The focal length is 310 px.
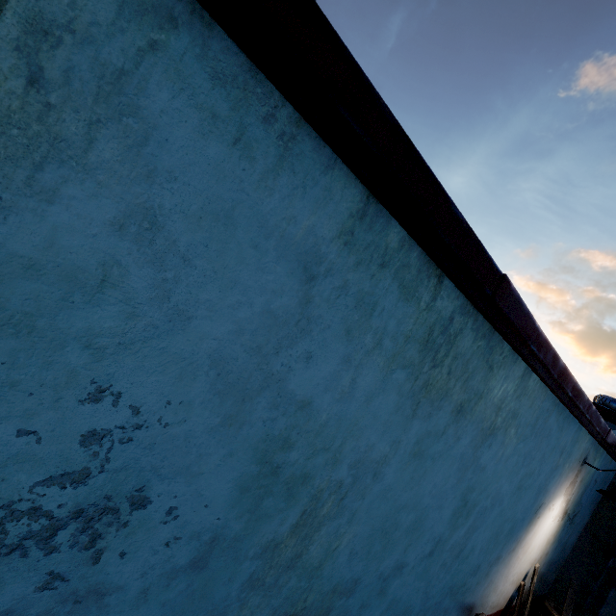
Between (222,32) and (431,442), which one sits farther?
(431,442)

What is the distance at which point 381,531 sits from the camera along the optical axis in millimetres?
2398

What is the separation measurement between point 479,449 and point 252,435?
7.93ft

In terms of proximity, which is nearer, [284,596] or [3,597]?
[3,597]

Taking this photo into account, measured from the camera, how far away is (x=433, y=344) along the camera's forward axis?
2.04 m

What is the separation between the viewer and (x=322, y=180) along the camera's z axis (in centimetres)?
132

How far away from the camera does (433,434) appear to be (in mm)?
2377

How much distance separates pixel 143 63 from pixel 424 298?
1674 mm

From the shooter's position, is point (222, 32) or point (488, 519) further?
point (488, 519)

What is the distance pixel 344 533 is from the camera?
2.15m

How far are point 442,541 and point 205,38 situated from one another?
13.5 ft

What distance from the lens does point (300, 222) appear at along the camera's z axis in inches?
51.9

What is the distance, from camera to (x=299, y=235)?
1.33 meters

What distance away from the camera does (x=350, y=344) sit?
1668 millimetres

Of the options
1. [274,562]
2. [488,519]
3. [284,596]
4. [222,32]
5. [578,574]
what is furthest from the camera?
[578,574]

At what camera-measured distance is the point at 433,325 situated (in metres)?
1.99

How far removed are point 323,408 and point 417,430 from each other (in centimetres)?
95

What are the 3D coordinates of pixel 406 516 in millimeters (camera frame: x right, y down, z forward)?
(811, 1713, 2531)

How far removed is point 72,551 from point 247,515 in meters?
0.76

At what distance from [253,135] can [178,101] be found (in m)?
0.26

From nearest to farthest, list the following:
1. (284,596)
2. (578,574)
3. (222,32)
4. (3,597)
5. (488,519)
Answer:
(222,32), (3,597), (284,596), (488,519), (578,574)

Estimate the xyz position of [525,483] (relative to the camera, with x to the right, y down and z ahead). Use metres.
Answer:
(2.70, 2.18, 3.83)

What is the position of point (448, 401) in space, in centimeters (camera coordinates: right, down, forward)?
(107, 72, 235)
